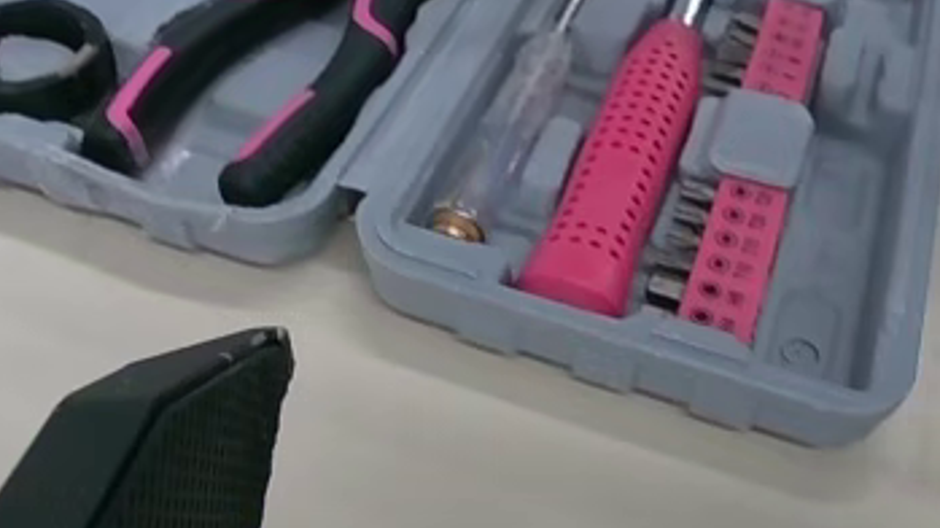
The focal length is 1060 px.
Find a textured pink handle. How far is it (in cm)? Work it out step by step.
Position in the image: (583, 265)
Edge pixels: (583, 149), (670, 179)
Size in pixels = √((670 - 583)² + (179 - 149)²) = 92 px
Real size ≈ 2.1 cm
Depth = focal length × real size / size in pixels = 1060 × 2.1 / 92 = 24.2 cm
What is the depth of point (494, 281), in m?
0.216
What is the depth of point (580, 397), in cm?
22.2
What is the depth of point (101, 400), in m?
0.074
